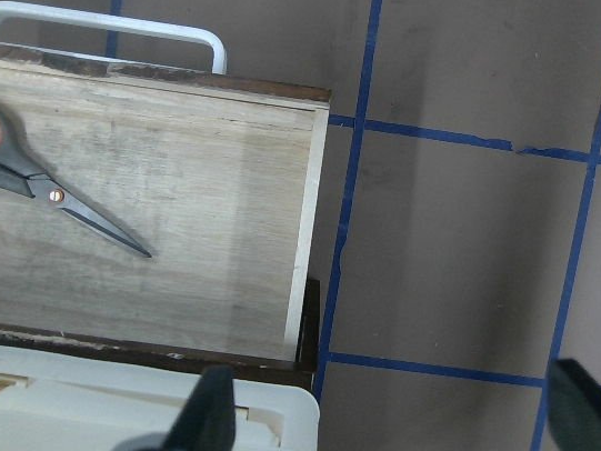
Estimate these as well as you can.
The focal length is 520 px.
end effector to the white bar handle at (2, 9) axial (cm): 20
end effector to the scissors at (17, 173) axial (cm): 22
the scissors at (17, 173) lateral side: left
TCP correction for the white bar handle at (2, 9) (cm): 25 left / 16 up
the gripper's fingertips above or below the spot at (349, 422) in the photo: above
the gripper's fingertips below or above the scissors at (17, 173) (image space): below
